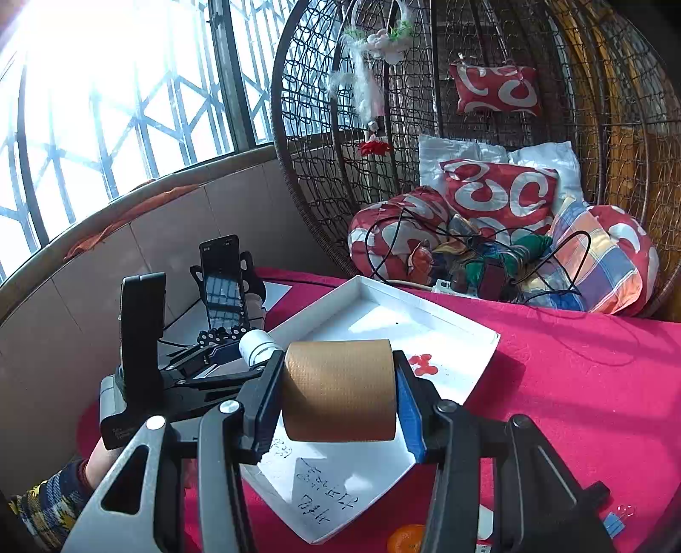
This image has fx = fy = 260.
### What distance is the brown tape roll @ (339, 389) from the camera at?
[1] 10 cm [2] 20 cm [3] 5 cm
[1] 10 cm

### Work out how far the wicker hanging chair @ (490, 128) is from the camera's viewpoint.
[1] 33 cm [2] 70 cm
[2] 70 cm

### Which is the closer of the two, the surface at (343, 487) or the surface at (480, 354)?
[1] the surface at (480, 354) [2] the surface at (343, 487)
[2] the surface at (343, 487)

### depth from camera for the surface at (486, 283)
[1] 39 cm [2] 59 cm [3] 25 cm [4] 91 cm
[1] 39 cm

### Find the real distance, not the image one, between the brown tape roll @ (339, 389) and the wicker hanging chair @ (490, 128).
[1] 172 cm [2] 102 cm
[2] 102 cm

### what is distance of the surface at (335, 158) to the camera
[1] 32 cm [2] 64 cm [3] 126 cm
[2] 64 cm

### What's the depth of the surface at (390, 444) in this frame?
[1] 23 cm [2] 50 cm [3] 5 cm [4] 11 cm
[1] 23 cm

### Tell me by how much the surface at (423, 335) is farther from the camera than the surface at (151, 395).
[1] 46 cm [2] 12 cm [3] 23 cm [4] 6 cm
[3] 23 cm

